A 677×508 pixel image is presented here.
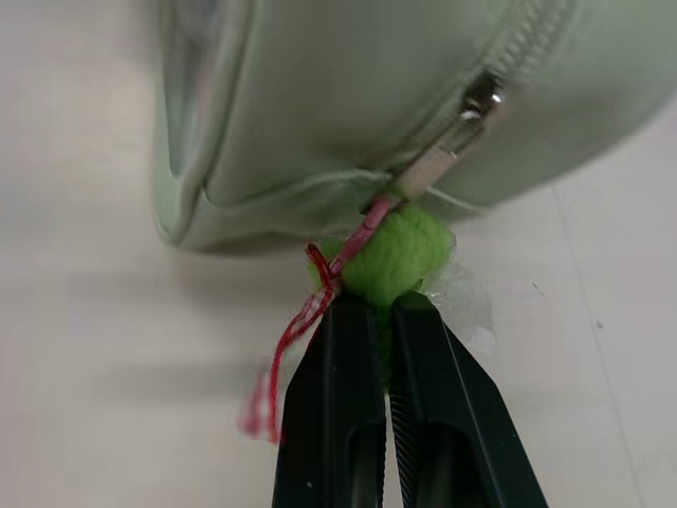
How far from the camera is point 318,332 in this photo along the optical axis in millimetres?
75

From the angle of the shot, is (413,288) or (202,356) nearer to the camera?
(413,288)

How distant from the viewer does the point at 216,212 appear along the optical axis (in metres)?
0.111

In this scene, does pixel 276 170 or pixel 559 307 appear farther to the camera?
pixel 559 307

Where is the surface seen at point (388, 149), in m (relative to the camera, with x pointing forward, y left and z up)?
(0.084, -0.011, 0.021)

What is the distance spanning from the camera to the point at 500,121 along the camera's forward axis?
0.251 feet

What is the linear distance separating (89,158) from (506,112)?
0.492ft

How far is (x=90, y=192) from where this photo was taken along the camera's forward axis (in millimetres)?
155

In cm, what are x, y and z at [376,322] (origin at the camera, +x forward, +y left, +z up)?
(8.1, -0.8, -1.3)

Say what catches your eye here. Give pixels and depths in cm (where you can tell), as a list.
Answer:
- red-and-white ribbon [309, 314]
- green plush keychain [396, 254]: 8.1 cm

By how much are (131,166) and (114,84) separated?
0.120ft

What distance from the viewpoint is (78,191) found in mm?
154

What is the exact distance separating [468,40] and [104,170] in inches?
5.62

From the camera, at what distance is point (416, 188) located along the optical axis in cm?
8.4

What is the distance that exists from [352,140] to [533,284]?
7.57 inches

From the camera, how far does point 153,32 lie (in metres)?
0.180

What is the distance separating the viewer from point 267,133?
0.078 meters

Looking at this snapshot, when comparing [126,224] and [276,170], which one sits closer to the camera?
[276,170]
